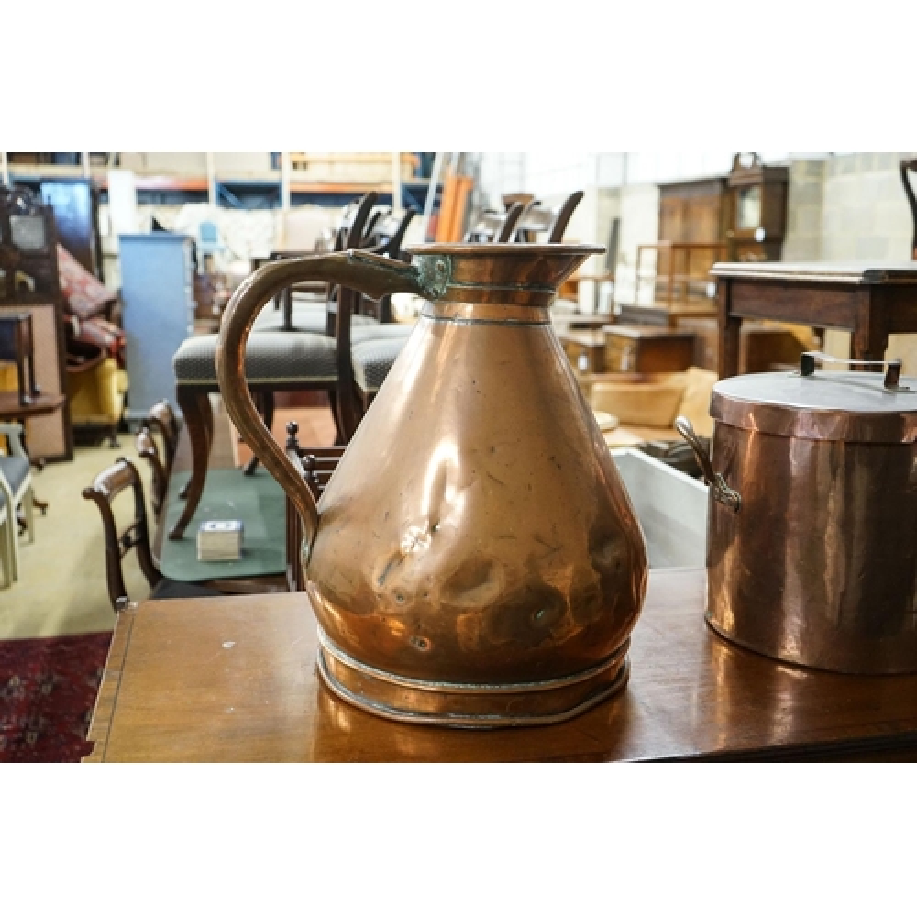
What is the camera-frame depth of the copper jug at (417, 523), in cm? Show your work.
Opposite edges: (432, 246), (432, 724)
Physical size parallel to the image plane ≈ 29.9 cm
Apparent size = 724 − 246 = 478 px
Focal length ≈ 980 px
Depth = focal length × physical size / apparent size = 980 × 29.9 / 478 = 61.3 cm
